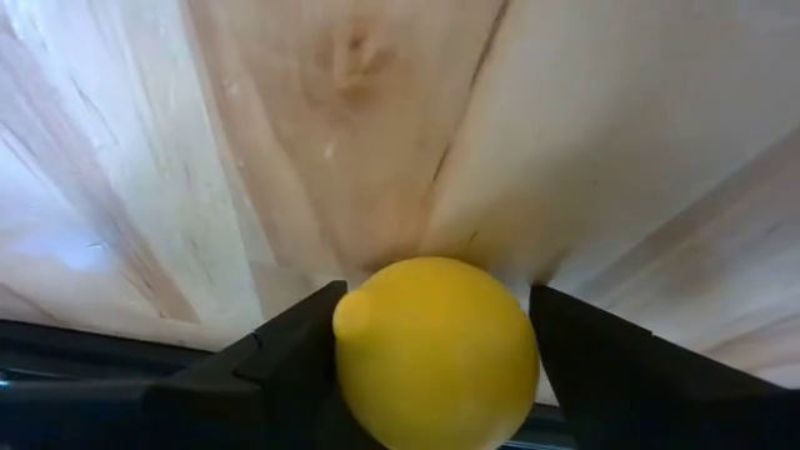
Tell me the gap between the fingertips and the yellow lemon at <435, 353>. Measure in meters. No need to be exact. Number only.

0.03

